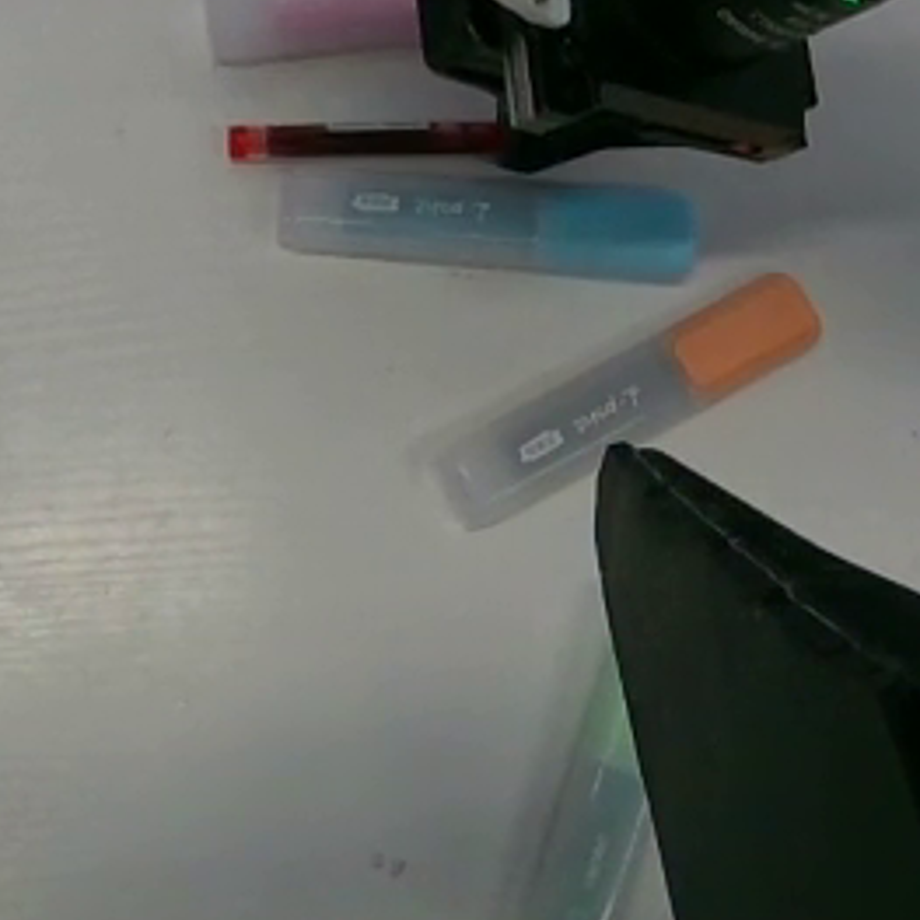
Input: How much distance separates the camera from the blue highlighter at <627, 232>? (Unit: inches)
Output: 15.1 in
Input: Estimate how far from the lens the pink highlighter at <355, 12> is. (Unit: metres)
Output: 0.402 m
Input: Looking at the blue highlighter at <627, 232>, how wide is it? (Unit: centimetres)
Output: 2.5 cm
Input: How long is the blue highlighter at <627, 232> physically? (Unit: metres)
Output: 0.116 m
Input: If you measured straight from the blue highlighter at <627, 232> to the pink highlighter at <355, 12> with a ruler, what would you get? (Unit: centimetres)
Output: 10.1 cm
